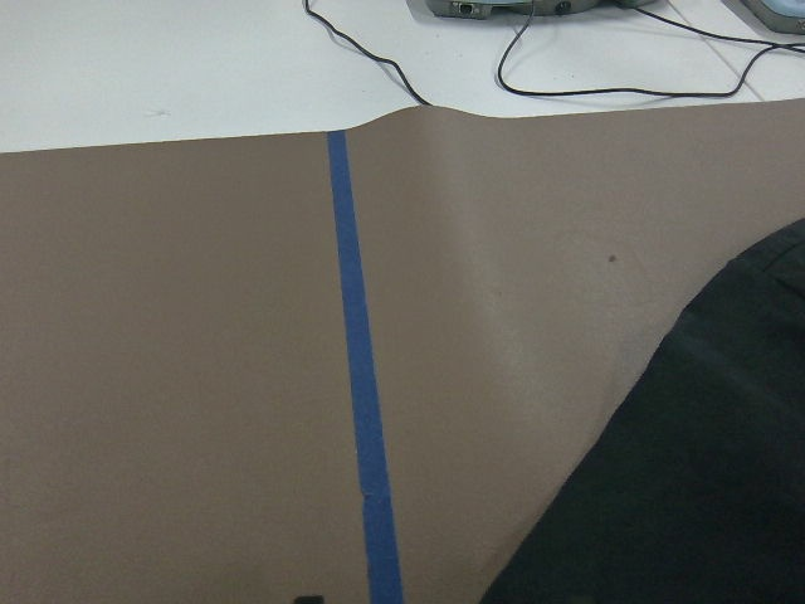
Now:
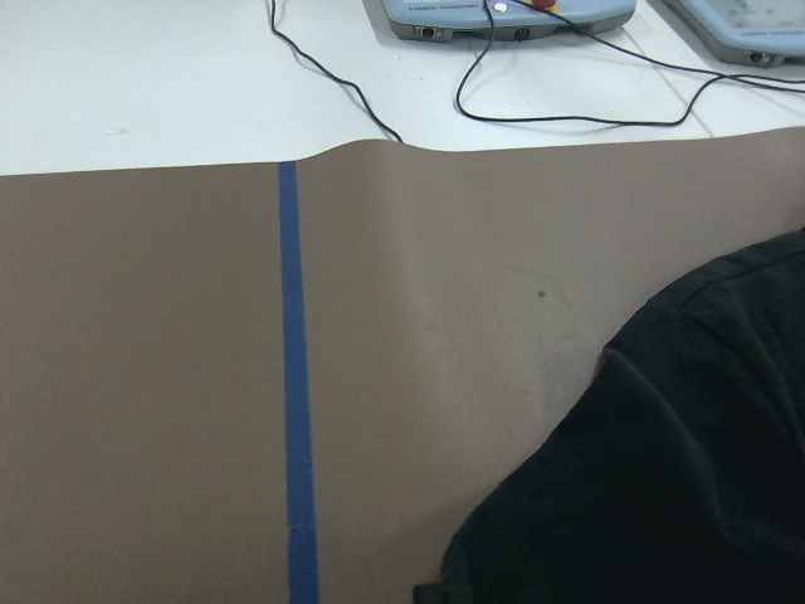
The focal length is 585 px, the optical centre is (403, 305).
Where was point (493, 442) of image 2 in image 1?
[572, 409]
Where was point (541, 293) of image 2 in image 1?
[612, 258]
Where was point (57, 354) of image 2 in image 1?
[114, 322]
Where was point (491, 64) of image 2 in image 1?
[532, 39]
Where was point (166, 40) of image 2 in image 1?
[202, 24]
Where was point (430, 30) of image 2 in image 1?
[468, 7]
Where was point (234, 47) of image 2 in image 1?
[270, 29]
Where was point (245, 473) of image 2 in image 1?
[314, 441]
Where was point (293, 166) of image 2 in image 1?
[343, 135]
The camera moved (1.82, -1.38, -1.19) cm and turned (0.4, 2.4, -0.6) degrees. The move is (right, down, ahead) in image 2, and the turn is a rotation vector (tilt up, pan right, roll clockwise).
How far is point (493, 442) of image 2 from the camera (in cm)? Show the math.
In image 1: (572, 409)
Lens distortion: small
With the camera's turn undone = (572, 409) rotated by (-0.4, -2.4, 0.6) degrees = (545, 414)
Parallax in x = 545 - 493 = 52 px
Pixels from centre = 545 - 403 = 142 px
Depth = (focal length * move right - pixels from centre * move ahead) / parallax = (585 * 1.82 - 142 * (-1.19)) / 52 = (1064.7 - (-168.98)) / 52 = 1233.68 / 52 = 23.7 cm
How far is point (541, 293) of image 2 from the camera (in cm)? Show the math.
In image 1: (612, 258)
Lens distortion: small
With the camera's turn undone = (612, 258) rotated by (-0.4, -2.4, 0.6) degrees = (585, 265)
Parallax in x = 585 - 541 = 44 px
Pixels from centre = 585 - 403 = 182 px
Depth = (focal length * move right - pixels from centre * move ahead) / parallax = (585 * 1.82 - 182 * (-1.19)) / 44 = (1064.7 - (-216.58)) / 44 = 1281.28 / 44 = 29.1 cm
